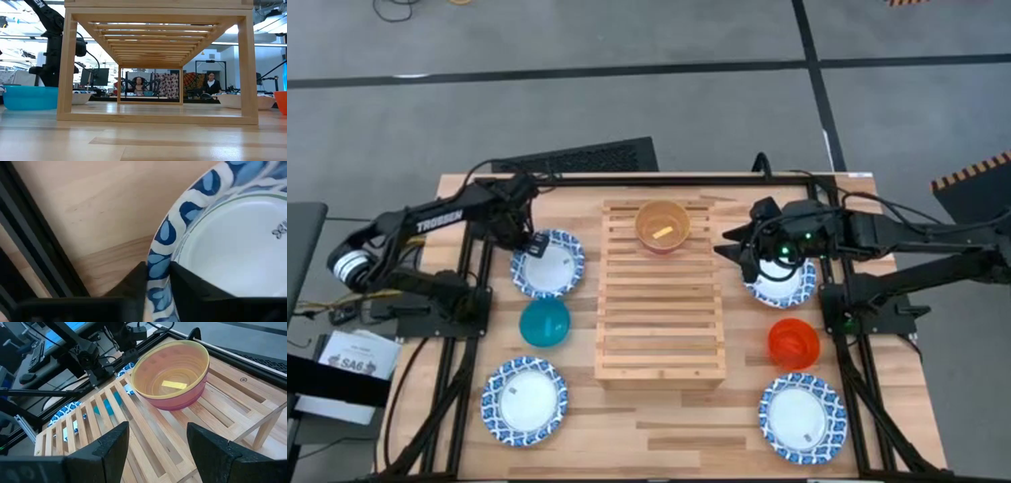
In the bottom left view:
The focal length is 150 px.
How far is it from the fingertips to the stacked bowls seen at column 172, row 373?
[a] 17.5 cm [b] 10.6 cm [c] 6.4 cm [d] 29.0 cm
[a] 17.5 cm
